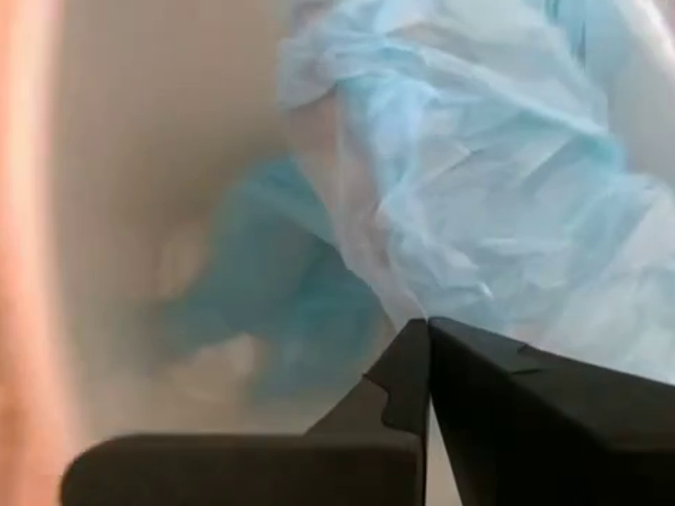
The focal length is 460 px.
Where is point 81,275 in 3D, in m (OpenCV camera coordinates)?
(-0.183, 0.016, 0.348)

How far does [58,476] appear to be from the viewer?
0.321 m

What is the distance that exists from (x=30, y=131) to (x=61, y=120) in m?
0.022

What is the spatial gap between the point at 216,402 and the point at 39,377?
0.118 metres

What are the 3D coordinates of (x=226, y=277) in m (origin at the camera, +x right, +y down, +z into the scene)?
(-0.087, 0.020, 0.375)

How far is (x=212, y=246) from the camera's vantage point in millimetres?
378

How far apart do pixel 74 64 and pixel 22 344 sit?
212 mm

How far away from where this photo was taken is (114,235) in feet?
1.179

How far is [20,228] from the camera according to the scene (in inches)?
13.43

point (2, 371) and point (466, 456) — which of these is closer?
point (466, 456)

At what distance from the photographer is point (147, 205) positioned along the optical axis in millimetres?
371

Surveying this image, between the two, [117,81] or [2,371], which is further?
[117,81]

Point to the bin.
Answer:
[269,302]

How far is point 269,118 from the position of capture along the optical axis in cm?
41.7

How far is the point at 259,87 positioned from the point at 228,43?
0.153 feet

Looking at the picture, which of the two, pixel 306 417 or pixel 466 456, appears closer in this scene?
pixel 466 456

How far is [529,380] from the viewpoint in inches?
2.47

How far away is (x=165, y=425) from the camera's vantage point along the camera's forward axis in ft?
1.137
